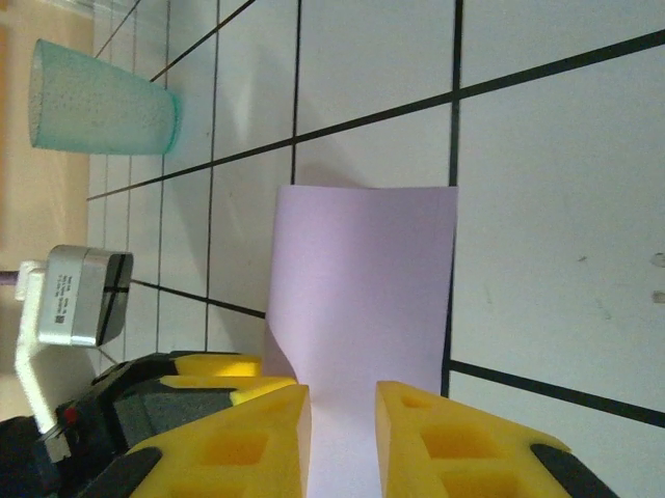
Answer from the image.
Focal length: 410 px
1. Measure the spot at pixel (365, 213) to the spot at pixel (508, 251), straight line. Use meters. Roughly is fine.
Approximately 0.07 meters.
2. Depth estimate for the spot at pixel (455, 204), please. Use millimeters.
Approximately 150 millimeters.
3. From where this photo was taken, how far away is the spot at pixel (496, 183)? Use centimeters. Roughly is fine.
Approximately 14 centimeters.
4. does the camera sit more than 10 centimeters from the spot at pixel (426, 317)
Yes.
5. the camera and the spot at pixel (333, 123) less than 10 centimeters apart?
No.
